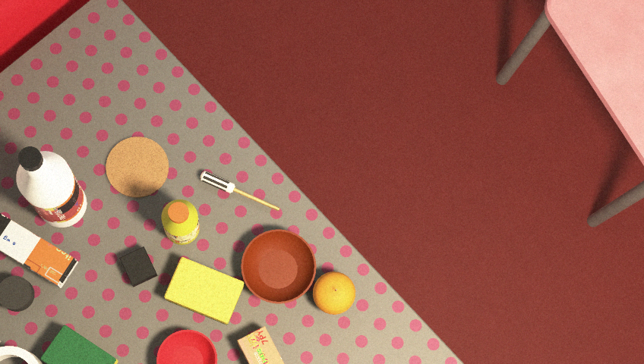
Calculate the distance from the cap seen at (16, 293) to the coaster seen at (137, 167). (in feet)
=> Approximately 0.9ft
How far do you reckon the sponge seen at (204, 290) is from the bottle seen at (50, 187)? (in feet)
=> Approximately 1.0ft
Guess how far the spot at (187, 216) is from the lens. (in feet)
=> Approximately 5.6ft
